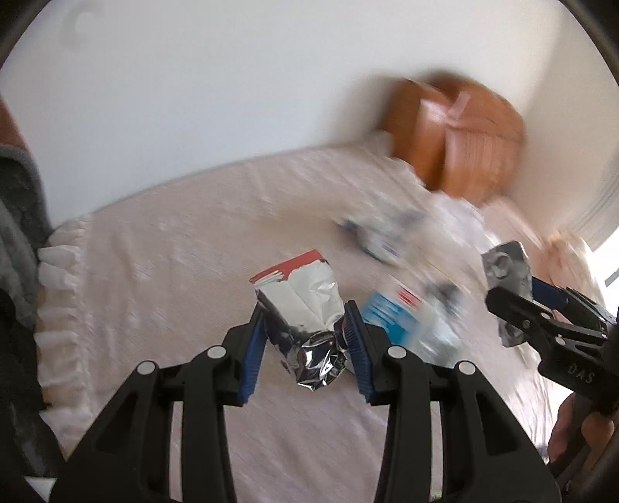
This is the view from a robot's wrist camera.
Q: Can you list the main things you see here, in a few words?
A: Black grippers, shiny crumpled wrappers, pale ruffled cloth, brown leather-like object, a hand.
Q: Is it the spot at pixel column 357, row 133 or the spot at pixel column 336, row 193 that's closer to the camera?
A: The spot at pixel column 336, row 193.
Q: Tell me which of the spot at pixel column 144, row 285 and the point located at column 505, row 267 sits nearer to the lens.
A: The point located at column 505, row 267.
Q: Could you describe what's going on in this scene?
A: A black gripper with blue-lined fingers holds a crumpled silver wrapper with a red edge above a surface covered by a pale, ruffled cloth. More crumpled packaging lies blurred on the cloth, with a brown leather-like object behind it near a white wall. On the right, a hand is by a second black gripper, which has another shiny wrapper at its tip.
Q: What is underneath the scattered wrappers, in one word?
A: Cloth
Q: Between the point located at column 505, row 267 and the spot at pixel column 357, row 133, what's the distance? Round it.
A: Around 46 cm.
